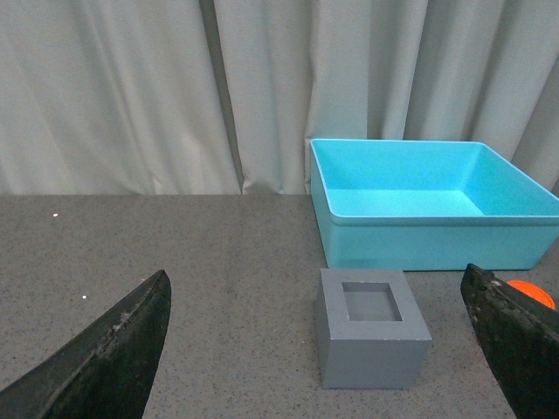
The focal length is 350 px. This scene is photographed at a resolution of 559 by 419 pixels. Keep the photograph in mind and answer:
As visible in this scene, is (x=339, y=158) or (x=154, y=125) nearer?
(x=154, y=125)

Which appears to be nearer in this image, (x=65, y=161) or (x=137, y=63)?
(x=137, y=63)

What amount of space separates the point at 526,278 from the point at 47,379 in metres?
0.565

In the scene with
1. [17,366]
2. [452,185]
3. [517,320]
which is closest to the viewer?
[517,320]

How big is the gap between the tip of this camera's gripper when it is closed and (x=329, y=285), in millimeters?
263

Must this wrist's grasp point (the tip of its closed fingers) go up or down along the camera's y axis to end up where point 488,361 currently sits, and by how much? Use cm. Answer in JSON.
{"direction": "down", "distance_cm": 1.9}

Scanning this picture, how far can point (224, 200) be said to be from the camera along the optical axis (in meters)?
0.637

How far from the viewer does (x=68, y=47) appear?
0.499 m

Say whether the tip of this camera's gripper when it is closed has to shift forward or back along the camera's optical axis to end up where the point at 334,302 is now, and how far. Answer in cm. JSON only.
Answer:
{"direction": "forward", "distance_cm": 23.7}

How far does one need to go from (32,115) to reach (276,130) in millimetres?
393

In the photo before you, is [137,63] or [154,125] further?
[154,125]

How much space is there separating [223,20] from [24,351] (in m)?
0.472

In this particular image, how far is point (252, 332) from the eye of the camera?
15.75 inches

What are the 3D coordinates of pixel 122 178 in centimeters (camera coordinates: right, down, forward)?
(-28.0, -6.6, 62.3)

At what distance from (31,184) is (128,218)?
0.210m

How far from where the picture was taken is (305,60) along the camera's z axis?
54.5 cm

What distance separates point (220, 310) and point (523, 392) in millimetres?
378

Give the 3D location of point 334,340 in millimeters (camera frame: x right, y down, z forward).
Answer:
(49, 109, 303)

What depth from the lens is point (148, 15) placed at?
1.607 ft

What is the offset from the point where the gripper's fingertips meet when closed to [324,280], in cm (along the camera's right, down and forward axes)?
(3.7, 5.0, 26.0)

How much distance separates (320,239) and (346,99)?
23.3 cm

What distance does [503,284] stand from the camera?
8.7 cm

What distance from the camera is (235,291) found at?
1.483ft

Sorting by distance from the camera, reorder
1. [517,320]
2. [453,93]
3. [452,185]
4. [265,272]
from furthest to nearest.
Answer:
[452,185], [453,93], [265,272], [517,320]

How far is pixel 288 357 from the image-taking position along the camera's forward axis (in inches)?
14.76

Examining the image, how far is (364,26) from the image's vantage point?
501mm

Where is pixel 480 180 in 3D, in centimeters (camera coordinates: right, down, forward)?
(36.2, -6.2, 62.1)
